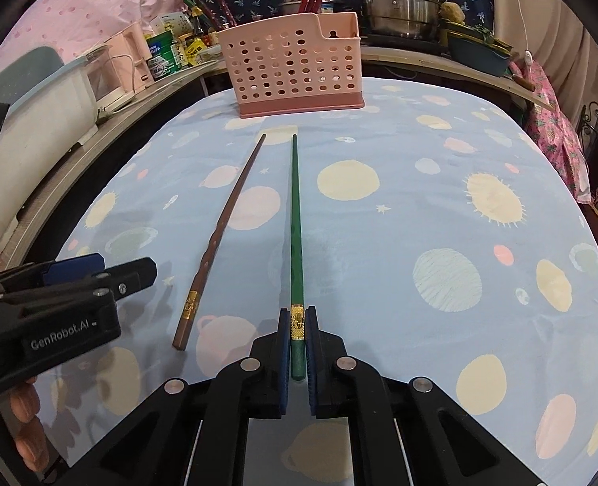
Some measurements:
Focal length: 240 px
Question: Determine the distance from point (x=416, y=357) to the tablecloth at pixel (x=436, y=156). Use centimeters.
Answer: Straight-line distance, point (x=416, y=357) to the tablecloth at pixel (x=436, y=156): 19.3cm.

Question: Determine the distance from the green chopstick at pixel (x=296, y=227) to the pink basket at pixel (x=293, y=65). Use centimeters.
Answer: Straight-line distance, the green chopstick at pixel (x=296, y=227) to the pink basket at pixel (x=293, y=65): 23.8cm.

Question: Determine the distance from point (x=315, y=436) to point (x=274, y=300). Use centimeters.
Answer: Straight-line distance, point (x=315, y=436) to point (x=274, y=300): 8.2cm.

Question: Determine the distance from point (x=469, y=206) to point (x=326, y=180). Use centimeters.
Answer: Straight-line distance, point (x=469, y=206) to point (x=326, y=180): 12.3cm.

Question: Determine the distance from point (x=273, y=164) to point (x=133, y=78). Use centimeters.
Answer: Straight-line distance, point (x=273, y=164) to point (x=133, y=78): 67.7cm.

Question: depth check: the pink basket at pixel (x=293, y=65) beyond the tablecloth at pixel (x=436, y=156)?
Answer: Yes.

